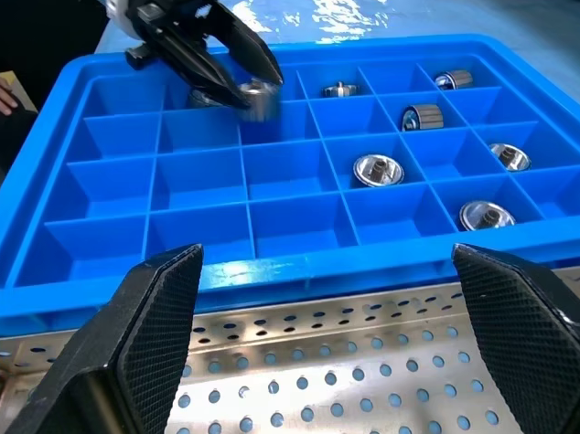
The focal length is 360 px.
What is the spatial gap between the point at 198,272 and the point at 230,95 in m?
0.16

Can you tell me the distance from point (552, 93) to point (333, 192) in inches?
7.26

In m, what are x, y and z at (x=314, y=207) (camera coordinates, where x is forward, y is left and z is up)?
(0.215, -0.014, 0.005)

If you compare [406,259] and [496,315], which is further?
[406,259]

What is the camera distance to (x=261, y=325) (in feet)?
0.57

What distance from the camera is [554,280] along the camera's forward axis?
0.07 metres

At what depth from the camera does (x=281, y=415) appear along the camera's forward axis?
0.554 ft

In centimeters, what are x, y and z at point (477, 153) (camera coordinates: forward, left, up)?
(25.3, -13.2, 4.4)

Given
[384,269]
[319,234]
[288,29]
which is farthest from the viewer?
[288,29]

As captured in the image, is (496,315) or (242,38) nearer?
(496,315)

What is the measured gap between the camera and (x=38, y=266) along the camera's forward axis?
0.18 metres

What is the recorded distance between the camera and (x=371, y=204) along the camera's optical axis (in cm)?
22.1

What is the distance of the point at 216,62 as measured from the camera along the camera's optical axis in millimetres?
228

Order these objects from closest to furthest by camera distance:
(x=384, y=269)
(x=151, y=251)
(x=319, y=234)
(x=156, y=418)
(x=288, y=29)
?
(x=156, y=418) → (x=384, y=269) → (x=151, y=251) → (x=319, y=234) → (x=288, y=29)

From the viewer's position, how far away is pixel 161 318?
71mm

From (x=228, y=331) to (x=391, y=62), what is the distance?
0.866ft

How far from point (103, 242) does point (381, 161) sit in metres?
0.18

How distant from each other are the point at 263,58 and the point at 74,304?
7.65 inches

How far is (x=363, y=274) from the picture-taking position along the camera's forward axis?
0.17 m

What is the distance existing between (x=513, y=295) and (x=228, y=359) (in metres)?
0.15

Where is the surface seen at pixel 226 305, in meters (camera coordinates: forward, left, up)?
(0.163, 0.029, -0.040)

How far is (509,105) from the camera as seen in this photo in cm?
28.5

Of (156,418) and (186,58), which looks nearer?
(156,418)
